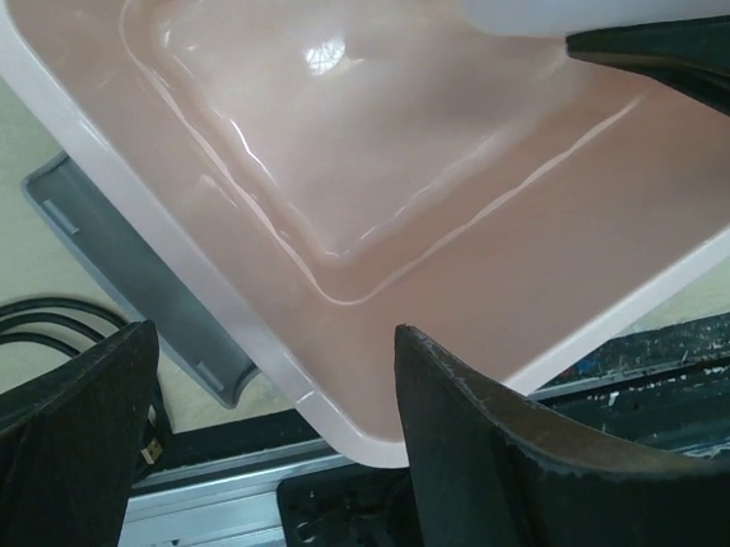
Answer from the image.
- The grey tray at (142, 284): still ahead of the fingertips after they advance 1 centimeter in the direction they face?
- Yep
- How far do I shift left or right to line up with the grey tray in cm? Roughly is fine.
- 4 centimeters left
